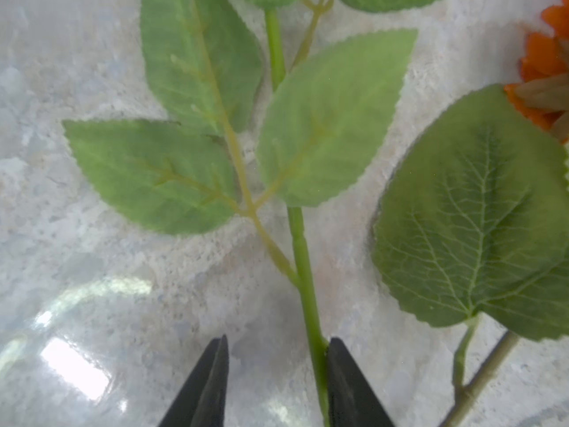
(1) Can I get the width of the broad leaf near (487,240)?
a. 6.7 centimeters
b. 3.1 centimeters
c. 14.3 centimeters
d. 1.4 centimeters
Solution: a.
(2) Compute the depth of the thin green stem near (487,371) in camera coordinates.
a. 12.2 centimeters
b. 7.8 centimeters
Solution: a.
